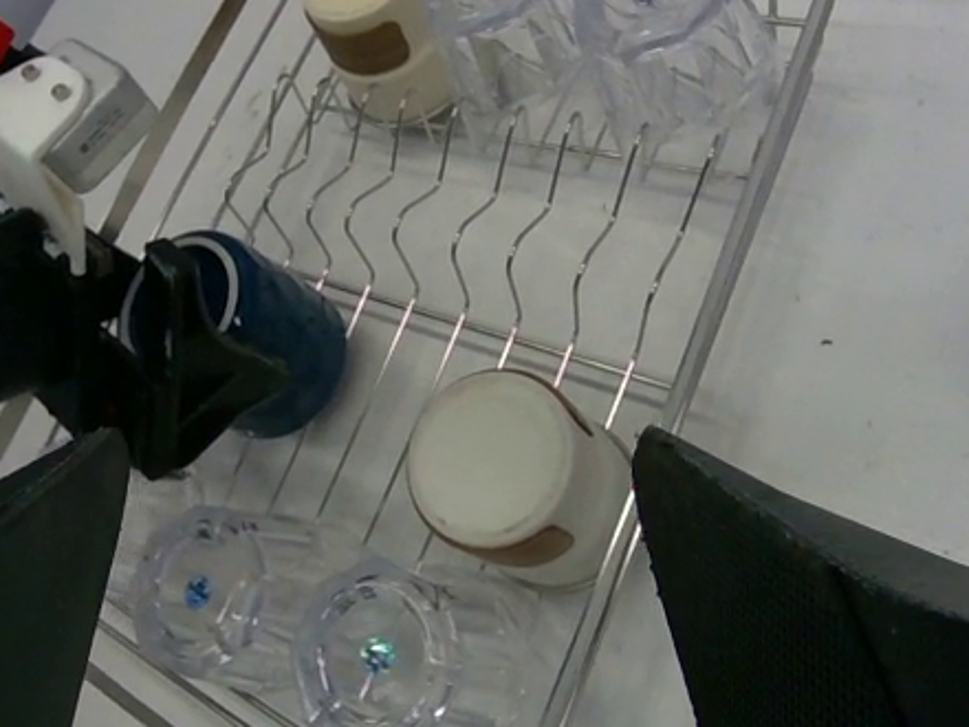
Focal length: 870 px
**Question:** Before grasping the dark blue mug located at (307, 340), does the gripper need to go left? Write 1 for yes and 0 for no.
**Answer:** 1

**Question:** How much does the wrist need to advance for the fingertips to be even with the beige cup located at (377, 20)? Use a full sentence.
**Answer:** In the gripper's forward direction, the gap from the tips to the beige cup located at (377, 20) measures 31.2cm.

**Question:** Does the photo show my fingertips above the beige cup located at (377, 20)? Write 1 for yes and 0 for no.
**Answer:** 0.

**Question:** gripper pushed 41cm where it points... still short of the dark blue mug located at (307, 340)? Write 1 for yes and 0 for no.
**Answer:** 0

